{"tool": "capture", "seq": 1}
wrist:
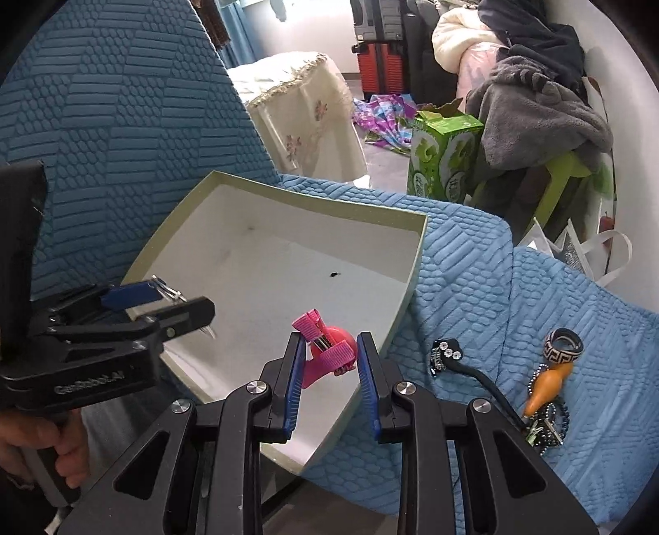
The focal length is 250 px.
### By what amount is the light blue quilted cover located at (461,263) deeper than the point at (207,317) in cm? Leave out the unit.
11.0

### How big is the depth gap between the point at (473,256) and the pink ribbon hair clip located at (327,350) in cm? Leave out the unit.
14.3

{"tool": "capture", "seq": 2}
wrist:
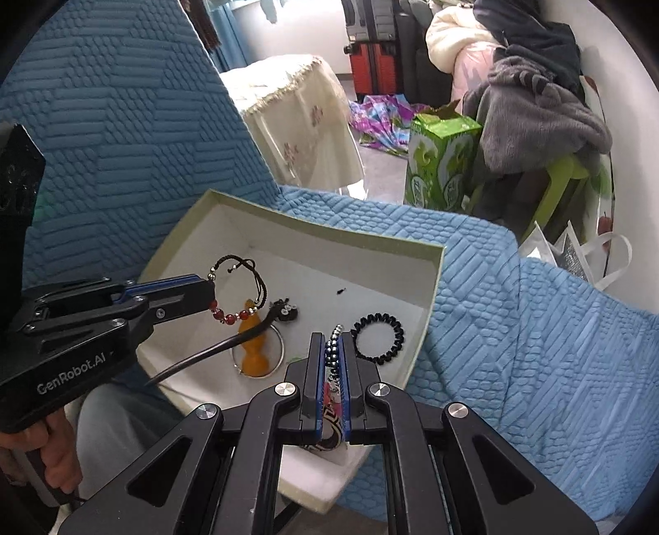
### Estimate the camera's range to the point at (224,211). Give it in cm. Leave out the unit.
25.6

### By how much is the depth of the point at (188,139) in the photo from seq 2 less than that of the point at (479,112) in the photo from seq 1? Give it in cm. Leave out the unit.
28.7

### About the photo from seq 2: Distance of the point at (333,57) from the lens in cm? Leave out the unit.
145.9

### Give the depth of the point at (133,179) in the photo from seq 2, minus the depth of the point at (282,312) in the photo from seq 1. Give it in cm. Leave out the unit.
-8.9

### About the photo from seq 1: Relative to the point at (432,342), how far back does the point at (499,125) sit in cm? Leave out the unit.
18.7

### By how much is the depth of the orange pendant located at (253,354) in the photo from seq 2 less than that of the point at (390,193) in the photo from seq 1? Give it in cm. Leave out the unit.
8.8

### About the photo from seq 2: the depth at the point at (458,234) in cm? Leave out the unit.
27.7

